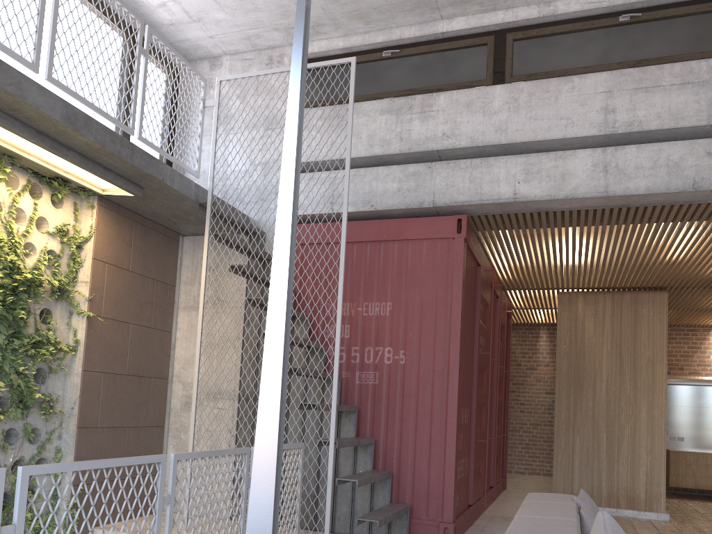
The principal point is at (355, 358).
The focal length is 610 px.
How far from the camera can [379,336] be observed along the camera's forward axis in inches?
236

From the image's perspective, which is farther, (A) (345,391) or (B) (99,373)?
(A) (345,391)

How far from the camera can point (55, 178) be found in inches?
201

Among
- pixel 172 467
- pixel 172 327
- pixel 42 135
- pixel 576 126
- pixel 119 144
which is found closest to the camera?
pixel 172 467

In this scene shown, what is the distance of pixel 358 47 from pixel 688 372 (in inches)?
367

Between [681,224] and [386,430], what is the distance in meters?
3.51

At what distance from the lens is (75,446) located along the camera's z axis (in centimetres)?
531

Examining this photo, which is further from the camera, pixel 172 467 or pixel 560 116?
pixel 560 116

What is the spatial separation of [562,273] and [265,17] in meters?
4.81

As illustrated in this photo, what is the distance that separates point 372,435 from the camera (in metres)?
5.92

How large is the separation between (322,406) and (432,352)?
1.33m

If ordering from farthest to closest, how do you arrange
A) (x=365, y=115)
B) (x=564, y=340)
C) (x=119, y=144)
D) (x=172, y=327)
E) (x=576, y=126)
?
(x=564, y=340) > (x=172, y=327) > (x=365, y=115) > (x=576, y=126) > (x=119, y=144)

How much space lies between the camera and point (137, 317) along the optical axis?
19.7 ft

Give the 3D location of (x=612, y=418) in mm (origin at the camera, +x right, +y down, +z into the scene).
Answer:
(3656, 857, 8701)

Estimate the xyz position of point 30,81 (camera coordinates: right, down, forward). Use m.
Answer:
(-2.04, -1.73, 3.81)

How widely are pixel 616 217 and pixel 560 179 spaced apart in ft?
2.67

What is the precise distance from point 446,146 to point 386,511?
11.3ft

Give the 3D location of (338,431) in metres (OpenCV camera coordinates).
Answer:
(-0.17, 0.70, 5.89)

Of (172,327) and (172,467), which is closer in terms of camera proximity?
(172,467)

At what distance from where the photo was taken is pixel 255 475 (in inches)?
75.4

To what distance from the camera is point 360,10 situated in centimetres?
589

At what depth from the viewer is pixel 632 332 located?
28.6 feet

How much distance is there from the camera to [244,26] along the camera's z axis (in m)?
6.23
